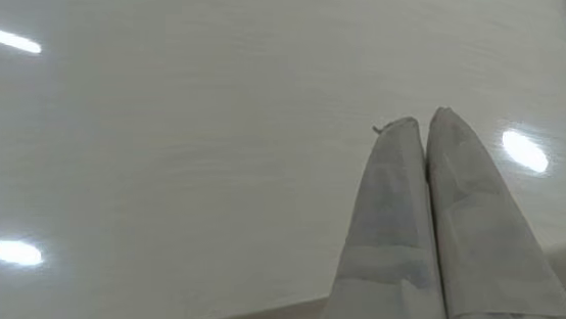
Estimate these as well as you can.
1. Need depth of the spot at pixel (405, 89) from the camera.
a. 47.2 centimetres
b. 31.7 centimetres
a
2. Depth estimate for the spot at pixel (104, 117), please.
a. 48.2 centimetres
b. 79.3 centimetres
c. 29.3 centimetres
a
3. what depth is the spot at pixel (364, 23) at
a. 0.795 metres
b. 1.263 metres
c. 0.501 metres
c
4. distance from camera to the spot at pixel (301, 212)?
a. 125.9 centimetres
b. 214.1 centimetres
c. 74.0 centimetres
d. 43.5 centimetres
d
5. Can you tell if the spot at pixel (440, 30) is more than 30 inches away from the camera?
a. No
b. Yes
a
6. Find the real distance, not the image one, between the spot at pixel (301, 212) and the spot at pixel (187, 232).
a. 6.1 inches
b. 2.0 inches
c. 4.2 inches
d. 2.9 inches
d
